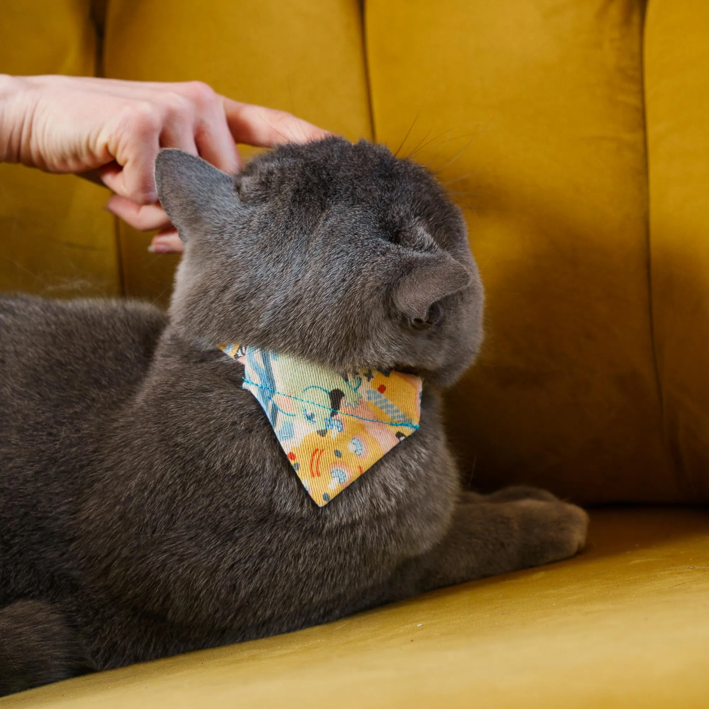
1. What's the distance from my viewpoint to the patterned bandana seen at <329, 414>, in cm? Reply in plain English.
The scene depth at the patterned bandana seen at <329, 414> is 39.9 centimetres.
